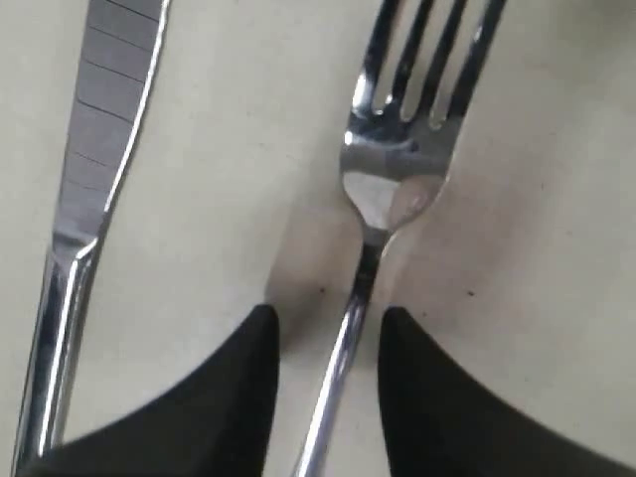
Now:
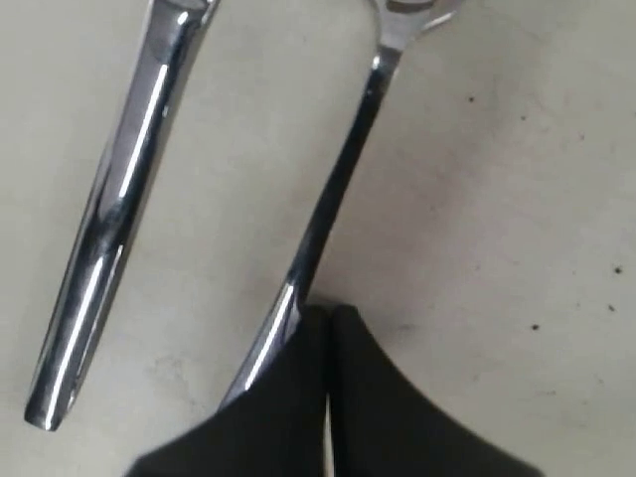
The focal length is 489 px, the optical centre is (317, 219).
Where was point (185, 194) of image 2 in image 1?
[102, 379]
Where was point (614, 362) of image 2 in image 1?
out of view
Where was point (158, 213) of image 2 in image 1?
[83, 394]
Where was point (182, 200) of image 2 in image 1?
[100, 383]
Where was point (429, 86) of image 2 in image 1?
[285, 284]
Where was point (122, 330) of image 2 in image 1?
out of view
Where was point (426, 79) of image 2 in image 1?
[281, 279]
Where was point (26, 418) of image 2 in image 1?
out of view
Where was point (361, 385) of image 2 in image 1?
on the gripper
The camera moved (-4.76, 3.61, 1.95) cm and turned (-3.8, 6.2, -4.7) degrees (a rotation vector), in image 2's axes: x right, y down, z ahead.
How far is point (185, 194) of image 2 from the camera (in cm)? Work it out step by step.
In image 1: (102, 379)
Lens distortion: small
With the camera's turn undone = (102, 379) rotated by (3.8, -6.2, 4.7) degrees = (28, 331)
Parallax in x = 28 - 185 = -157 px
Pixels from centre = 28 - 317 = -289 px
Depth = (focal length · move right - pixels from centre · move ahead) / parallax = (489 · (-4.76) - (-289) · 1.95) / (-157) = (-2327.64 - (-563.55)) / (-157) = -1764.09 / (-157) = 11.2 cm
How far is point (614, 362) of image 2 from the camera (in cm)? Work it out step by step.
In image 1: out of view, so can't triangulate
Estimated depth ≈ 12.7 cm
